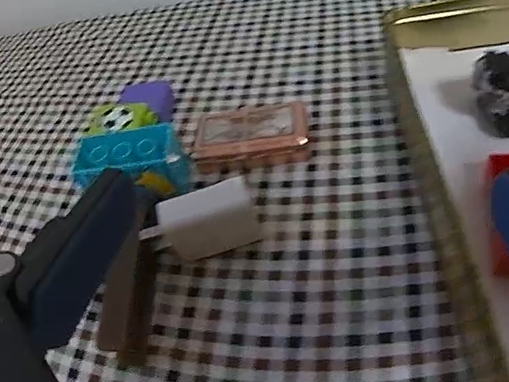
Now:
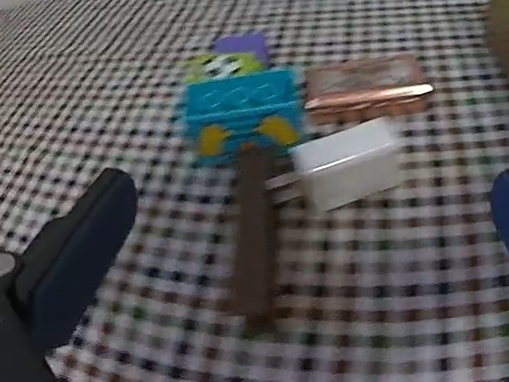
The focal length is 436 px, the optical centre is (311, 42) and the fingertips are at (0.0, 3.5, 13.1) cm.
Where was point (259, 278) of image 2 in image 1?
[123, 322]
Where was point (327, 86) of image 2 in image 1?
[211, 137]
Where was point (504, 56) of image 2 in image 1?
[396, 100]
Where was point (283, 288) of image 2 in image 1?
[154, 329]
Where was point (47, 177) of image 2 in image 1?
out of view
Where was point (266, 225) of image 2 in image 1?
[137, 272]
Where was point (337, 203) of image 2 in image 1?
[205, 254]
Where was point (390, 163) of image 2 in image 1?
[249, 220]
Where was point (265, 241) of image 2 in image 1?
[132, 288]
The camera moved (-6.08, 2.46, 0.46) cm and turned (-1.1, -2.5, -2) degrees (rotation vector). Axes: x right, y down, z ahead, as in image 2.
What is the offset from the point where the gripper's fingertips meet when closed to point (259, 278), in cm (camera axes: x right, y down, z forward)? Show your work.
In image 1: (123, 322)
Lens distortion: too large to triangulate
Depth ~ 14.9 cm
Right of the camera ~ -2.0 cm
Down from the camera ~ 9.0 cm
Offset = (right, down, depth) - fingertips = (-2.0, 9.0, 14.9) - (0.0, 3.5, 13.1) = (-2.0, 5.5, 1.8) cm
Between the fingers? no
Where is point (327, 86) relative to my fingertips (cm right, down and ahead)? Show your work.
In image 1: (211, 137)
Lens distortion: small
With the camera's turn undone = (211, 137) rotated by (1.1, 2.5, 2) degrees = (228, 124)
Disparity in x = 228 - 327 = -99 px
Pixels from centre = 228 - 311 = -83 px
Depth = (focal length * move right - pixels from centre * move ahead) / disparity = (436 * (-6.08) - (-83) * 0.46) / (-99) = (-2650.88 - (-38.18)) / (-99) = -2612.7 / (-99) = 26.4 cm
Right of the camera = (x - centre x) * depth / focal length = (327 - 311) * 26.4 / 436 = 1.0 cm
Down from the camera = (y - centre y) * depth / focal length = (86 - 42) * 26.4 / 436 = 2.7 cm
Offset = (right, down, depth) - fingertips = (1.0, 2.7, 26.4) - (0.0, 3.5, 13.1) = (1.0, -0.8, 13.3) cm
Between the fingers? no
